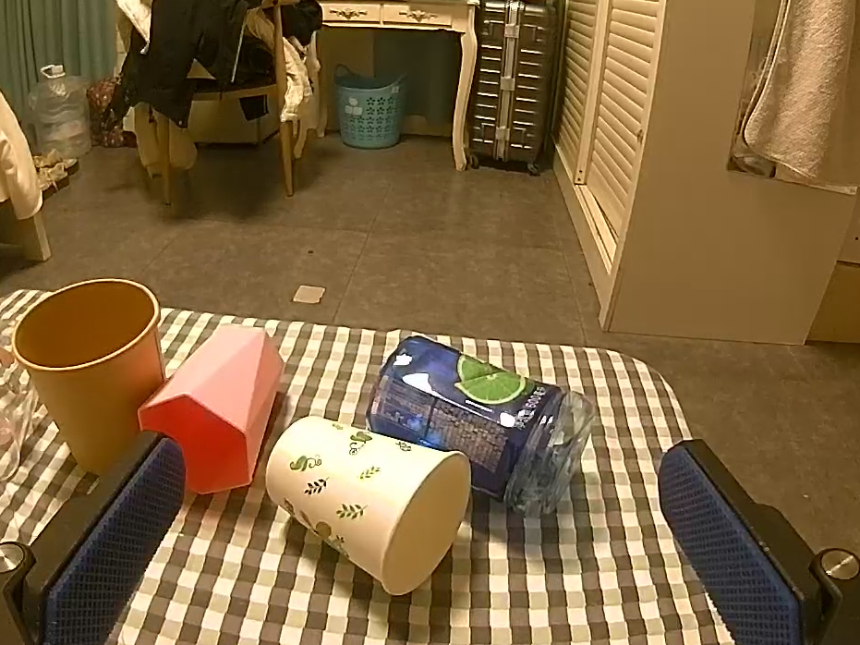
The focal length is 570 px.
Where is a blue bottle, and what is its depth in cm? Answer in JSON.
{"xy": [519, 431], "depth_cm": 25.7}
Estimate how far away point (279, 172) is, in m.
2.190
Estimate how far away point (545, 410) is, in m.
0.263
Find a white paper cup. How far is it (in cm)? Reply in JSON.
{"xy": [386, 502], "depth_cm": 21.7}
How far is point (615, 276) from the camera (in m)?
1.264
